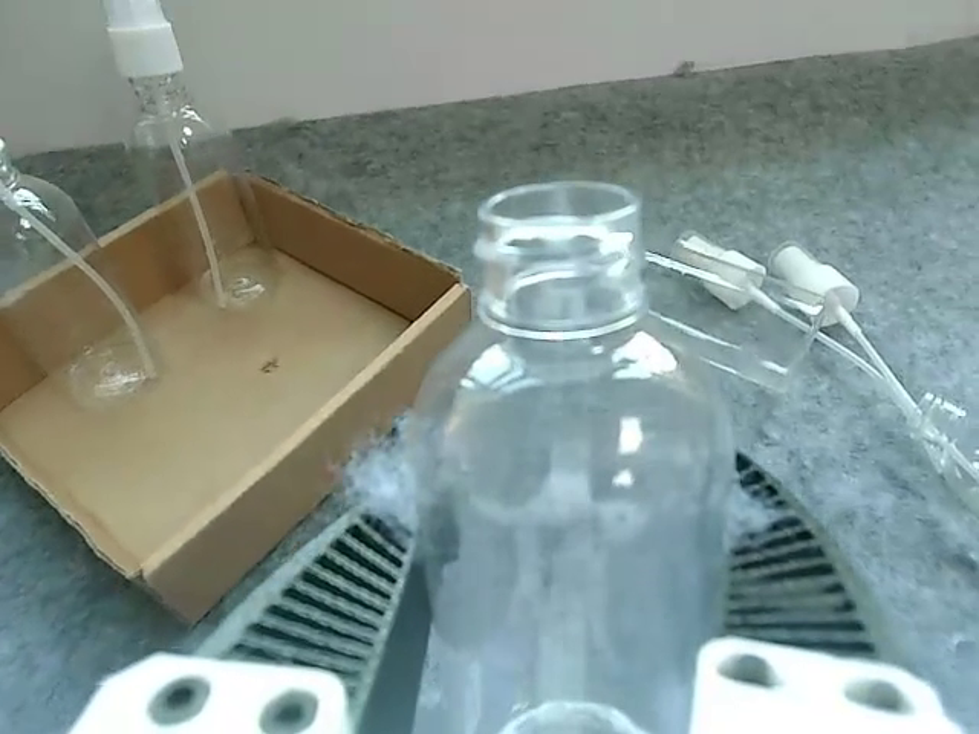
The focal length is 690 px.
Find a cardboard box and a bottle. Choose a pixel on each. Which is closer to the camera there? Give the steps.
Cardboard box: pixel (185, 480), depth ~ 26.3 cm
Bottle: pixel (83, 335), depth ~ 29.4 cm
Compare the depths: 26.3 < 29.4
Closer to the camera: cardboard box
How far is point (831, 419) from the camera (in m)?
0.27
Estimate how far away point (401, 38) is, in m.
0.41
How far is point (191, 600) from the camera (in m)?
0.22
